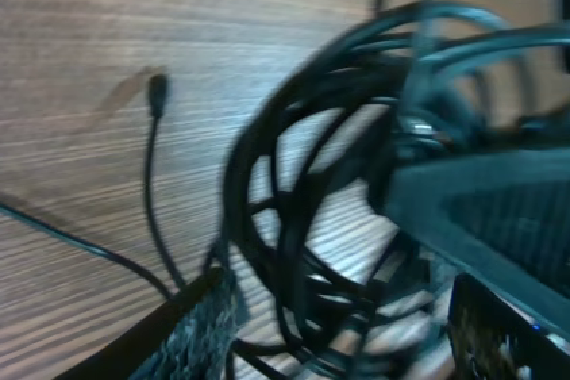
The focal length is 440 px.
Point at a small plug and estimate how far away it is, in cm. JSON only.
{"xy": [158, 83], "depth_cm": 20.8}
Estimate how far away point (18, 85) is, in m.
0.167
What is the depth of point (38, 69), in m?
0.171
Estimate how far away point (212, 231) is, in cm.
23.3
